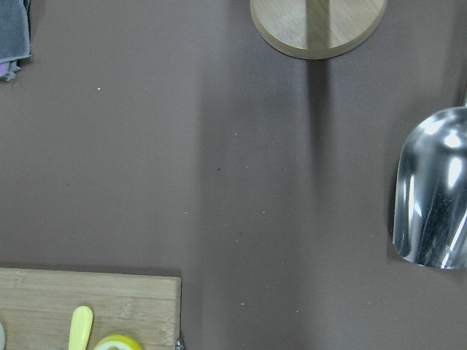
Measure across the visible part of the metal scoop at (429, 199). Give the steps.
Actual size ≈ 13.8 cm
Endpoints: (429, 117), (429, 266)
Size in the image = 266 - 117 = 149 px
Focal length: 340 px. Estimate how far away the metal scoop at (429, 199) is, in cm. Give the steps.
Distance = focal length × actual size / size in the image = 340 × 13.8 / 149 = 31.5 cm
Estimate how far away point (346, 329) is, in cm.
32.8
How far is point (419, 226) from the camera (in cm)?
31.1
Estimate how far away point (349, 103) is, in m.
0.360
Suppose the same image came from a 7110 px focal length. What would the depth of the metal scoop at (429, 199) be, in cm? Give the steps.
Distance = focal length × actual size / size in the image = 7110 × 13.8 / 149 = 658.5 cm
